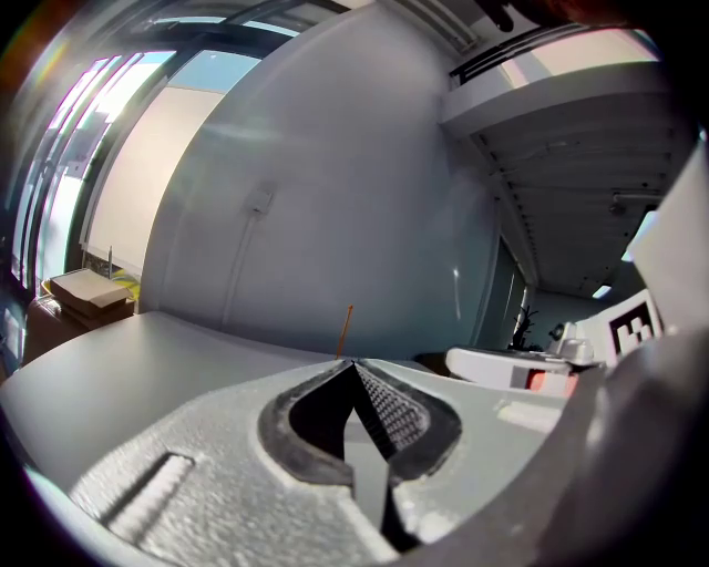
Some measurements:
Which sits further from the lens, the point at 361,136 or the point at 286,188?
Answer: The point at 361,136
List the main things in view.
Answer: gripper, table, thin orange stick, boxes, wall, windows
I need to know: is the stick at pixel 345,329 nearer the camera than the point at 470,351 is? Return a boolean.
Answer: False
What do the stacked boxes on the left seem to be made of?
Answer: They seem to be made of cardboard.
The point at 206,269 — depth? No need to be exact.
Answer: 19 in
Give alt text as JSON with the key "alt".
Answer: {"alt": "Fisheye view from a robot gripper over a pale table in a bright room with large windows"}
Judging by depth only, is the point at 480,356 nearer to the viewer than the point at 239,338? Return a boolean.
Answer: True
